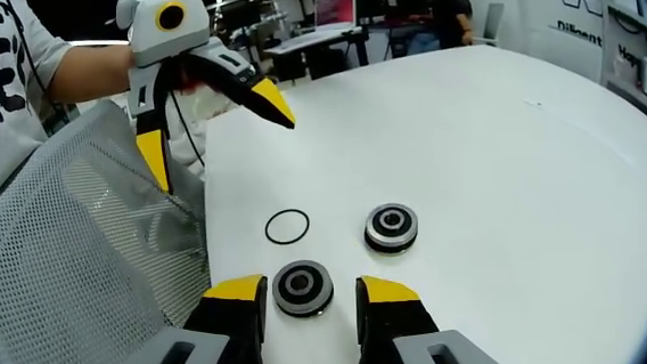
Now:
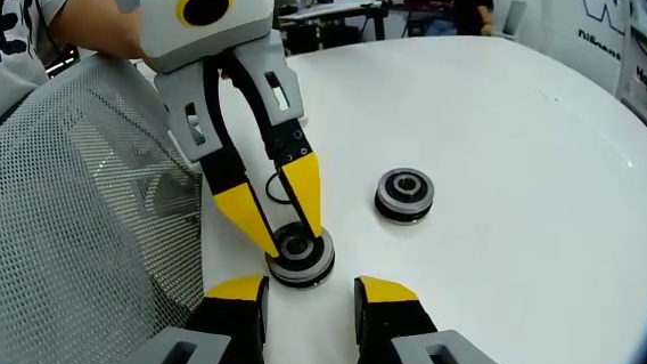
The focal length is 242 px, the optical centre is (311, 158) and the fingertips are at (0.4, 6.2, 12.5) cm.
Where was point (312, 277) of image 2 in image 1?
[313, 308]
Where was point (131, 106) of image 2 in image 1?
[128, 154]
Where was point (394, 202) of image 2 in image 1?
[382, 238]
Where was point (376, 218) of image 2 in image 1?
[366, 250]
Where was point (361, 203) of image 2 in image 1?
[352, 238]
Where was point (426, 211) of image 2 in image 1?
[412, 241]
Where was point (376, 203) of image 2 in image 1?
[365, 239]
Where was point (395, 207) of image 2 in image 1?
[383, 242]
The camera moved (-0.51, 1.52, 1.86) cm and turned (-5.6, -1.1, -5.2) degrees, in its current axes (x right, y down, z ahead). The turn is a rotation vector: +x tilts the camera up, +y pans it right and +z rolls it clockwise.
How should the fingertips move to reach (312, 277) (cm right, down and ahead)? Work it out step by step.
Match in image 1: (313, 308)
Lens distortion: too large to triangulate
Depth by eye: about 12.4 cm
Right of the camera: about 0.0 cm
Down from the camera: about 6.7 cm
From the fingertips = (right, down, depth) - fingertips = (0.0, 6.7, 12.4) - (0.4, 6.2, 12.5) = (-0.4, 0.5, -0.1) cm
Between the fingers? yes
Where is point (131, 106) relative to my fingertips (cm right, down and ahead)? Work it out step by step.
Match in image 1: (128, 154)
Lens distortion: too large to triangulate
Depth by eye: about 20.9 cm
Right of the camera: about -19.9 cm
Down from the camera: about -5.7 cm
From the fingertips = (right, down, depth) - fingertips = (-19.9, -5.7, 20.9) - (0.4, 6.2, 12.5) = (-20.3, -11.9, 8.4) cm
Between the fingers? no
